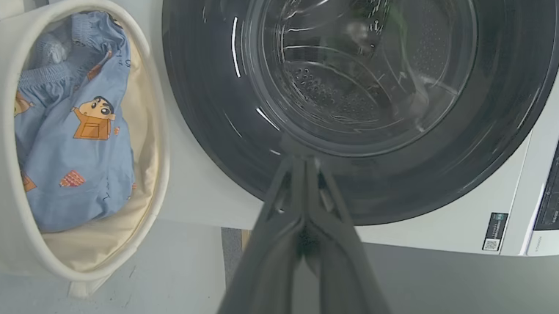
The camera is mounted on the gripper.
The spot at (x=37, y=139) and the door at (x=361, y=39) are seventeen inches apart.
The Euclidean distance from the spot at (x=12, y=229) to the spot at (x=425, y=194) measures nineteen inches.
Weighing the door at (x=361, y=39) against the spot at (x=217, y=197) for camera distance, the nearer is the door at (x=361, y=39).
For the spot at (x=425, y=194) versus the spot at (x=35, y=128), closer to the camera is the spot at (x=35, y=128).
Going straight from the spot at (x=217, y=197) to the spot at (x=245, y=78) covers eight inches.
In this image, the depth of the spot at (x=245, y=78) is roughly twenty-two inches.
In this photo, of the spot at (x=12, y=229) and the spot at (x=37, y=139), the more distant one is the spot at (x=37, y=139).
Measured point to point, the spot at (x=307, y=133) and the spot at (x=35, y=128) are fourteen inches apart.
